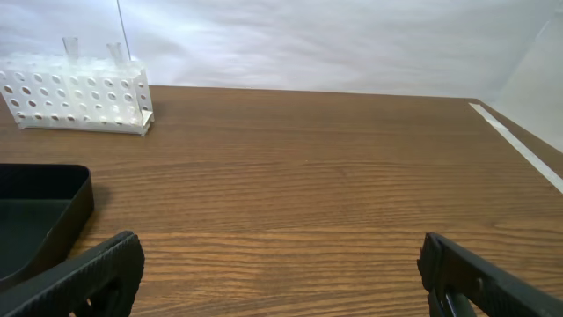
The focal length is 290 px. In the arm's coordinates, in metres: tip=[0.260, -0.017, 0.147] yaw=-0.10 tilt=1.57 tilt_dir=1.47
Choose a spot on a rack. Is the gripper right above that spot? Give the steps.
Rack: at (77, 97)
Spot straight below the gripper: below the picture
Offset right in the picture ≈ -0.294 m
Offset up in the picture ≈ 0.291 m
Picture right, in the arm's axes = (cos(yaw), sin(yaw)) = (cos(-0.10), sin(-0.10)) = (0.995, -0.100)
Picture up, in the arm's axes = (-sin(yaw), cos(yaw)) = (0.100, 0.995)
Move = offset right × picture right + offset up × picture up = -0.294 × (0.995, -0.100) + 0.291 × (0.100, 0.995) = (-0.263, 0.319) m
Goal = tip + move = (0.260, -0.017) + (-0.263, 0.319) = (-0.003, 0.302) m
Distance to move = √((-0.263)² + 0.319²) = 0.413 m
Lined up (within 0.02 m)? 0.413 ≥ 0.02, so no
